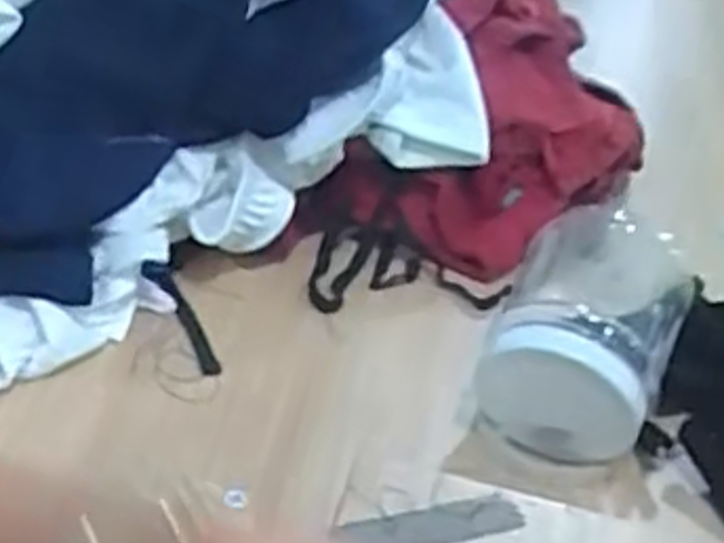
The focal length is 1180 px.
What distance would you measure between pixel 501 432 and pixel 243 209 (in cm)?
23.7

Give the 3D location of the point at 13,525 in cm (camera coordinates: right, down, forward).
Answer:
(-9.6, 7.0, 32.1)

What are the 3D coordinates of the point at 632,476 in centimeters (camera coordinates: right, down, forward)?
(15.2, 11.6, 68.7)

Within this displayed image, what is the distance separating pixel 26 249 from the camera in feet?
2.16

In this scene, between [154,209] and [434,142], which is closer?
[154,209]

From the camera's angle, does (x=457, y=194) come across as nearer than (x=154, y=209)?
No

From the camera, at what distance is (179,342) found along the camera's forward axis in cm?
73.4

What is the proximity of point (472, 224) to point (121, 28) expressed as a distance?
0.28 meters

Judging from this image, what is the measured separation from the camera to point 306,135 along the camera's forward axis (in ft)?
2.56

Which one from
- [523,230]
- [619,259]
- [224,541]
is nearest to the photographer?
[224,541]

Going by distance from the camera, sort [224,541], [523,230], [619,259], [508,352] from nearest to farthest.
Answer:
[224,541] < [508,352] < [619,259] < [523,230]

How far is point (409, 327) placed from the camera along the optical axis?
2.605 feet

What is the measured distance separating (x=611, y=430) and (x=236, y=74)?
1.065 feet

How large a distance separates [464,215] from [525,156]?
63 millimetres

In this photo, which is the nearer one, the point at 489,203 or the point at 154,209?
the point at 154,209

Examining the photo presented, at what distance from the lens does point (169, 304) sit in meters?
0.76

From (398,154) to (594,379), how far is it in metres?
0.26

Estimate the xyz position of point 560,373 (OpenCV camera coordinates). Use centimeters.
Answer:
(10.5, 5.4, 63.9)

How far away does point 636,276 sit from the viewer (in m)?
0.74

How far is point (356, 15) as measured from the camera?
2.644 ft

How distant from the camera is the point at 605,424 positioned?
656 millimetres

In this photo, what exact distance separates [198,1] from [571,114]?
11.09 inches

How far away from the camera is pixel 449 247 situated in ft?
2.78
